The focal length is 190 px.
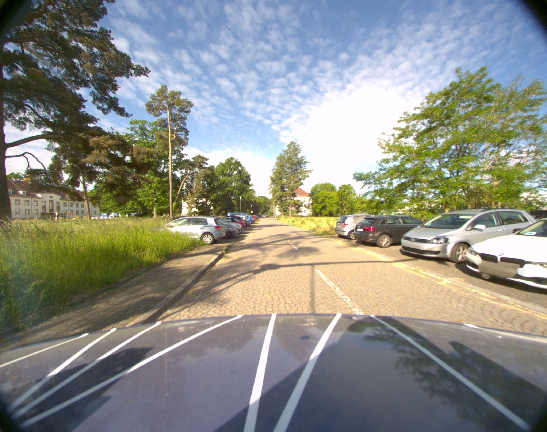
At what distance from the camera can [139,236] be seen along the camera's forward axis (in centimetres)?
605

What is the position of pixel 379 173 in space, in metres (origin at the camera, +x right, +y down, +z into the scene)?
(7.64, -3.26, 13.96)

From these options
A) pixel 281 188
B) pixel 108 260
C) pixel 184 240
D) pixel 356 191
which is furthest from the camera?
pixel 281 188

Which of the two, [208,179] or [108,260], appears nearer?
[108,260]

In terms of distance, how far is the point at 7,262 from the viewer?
3.16 metres

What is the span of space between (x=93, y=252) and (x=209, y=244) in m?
5.14

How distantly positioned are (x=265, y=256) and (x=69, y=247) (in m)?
5.39

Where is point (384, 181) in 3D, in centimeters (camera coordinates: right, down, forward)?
(780, -262, 1359)

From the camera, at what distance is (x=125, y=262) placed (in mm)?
4623

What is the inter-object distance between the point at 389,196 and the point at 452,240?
32.9 feet

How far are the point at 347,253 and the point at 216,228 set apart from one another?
647cm

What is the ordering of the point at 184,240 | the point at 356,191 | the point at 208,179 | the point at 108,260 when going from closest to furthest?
1. the point at 108,260
2. the point at 184,240
3. the point at 356,191
4. the point at 208,179

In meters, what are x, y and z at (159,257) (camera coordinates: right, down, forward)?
(-3.55, 1.20, 5.94)

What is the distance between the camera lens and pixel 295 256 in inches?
290

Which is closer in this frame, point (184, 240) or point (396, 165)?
point (184, 240)

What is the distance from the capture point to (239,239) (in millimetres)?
13330

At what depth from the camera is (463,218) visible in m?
6.36

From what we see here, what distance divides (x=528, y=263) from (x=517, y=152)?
15034 mm

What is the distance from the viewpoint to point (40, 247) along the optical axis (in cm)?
344

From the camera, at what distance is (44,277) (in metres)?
3.32

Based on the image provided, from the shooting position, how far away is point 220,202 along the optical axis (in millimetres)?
69318

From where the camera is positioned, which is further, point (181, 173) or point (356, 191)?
point (356, 191)

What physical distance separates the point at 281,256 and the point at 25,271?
620 cm
